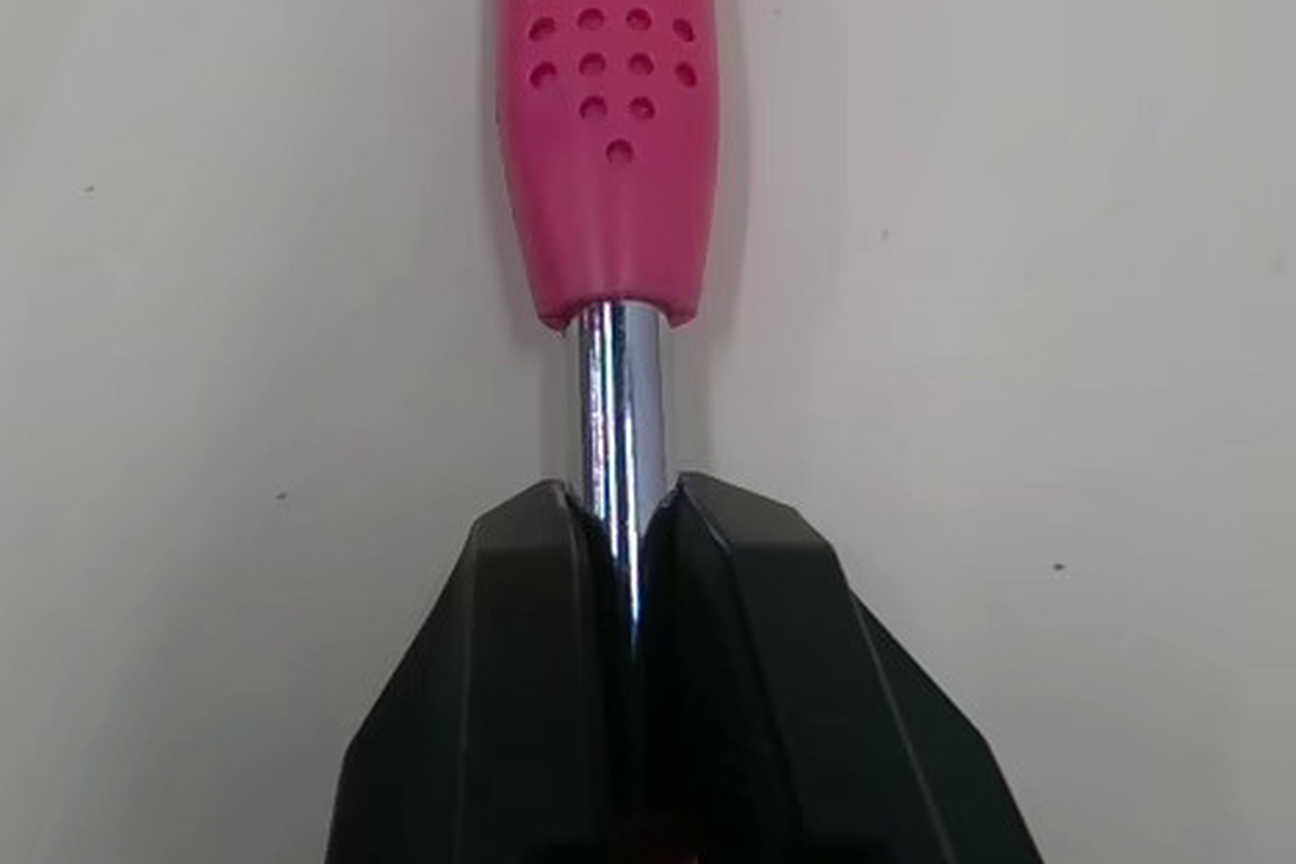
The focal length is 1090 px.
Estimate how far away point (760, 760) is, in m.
0.063
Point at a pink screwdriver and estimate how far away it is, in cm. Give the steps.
Position in the image: (607, 18)
Edges: (513, 195), (713, 195)
Apparent size = 713 - 513 = 200 px
Real size ≈ 1.9 cm
Distance = focal length × real size / apparent size = 1090 × 1.9 / 200 = 10.4 cm
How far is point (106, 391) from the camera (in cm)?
10.5
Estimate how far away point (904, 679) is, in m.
0.068
